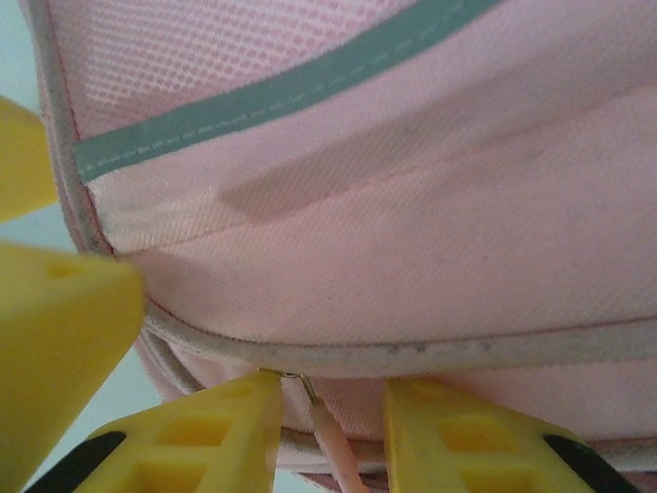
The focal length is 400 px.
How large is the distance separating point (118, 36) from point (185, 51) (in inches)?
0.62

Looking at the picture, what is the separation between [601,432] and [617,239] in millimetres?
42

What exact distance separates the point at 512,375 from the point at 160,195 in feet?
0.242

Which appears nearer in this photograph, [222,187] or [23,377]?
[23,377]

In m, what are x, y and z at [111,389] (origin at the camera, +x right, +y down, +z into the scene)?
(-0.108, 0.072, 0.201)

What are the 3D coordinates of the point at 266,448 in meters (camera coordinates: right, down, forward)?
(-0.011, 0.038, 0.075)

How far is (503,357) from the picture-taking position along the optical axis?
6.4 cm

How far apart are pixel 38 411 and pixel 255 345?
3.6cm

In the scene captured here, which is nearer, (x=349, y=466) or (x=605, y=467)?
(x=605, y=467)

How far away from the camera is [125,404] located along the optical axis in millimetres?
198

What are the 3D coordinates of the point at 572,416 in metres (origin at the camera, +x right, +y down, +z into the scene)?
(0.046, 0.032, 0.075)

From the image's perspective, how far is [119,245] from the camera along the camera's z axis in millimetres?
83

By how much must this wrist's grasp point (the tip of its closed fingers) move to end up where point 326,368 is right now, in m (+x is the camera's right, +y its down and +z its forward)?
(-0.001, -0.012, -0.021)

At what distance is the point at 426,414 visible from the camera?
2.78 inches

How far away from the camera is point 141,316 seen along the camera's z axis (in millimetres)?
69

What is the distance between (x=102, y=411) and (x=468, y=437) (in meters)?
0.198

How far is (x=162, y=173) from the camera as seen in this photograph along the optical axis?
0.078 meters

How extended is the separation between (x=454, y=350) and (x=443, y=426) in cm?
1.4

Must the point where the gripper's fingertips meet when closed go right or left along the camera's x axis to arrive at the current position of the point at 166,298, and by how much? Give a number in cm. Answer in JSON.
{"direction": "left", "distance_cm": 3.4}

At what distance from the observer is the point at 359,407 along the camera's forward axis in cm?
8.6

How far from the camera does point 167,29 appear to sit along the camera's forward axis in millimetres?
74

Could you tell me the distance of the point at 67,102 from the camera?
0.283 feet

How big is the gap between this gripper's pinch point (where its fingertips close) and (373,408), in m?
0.012
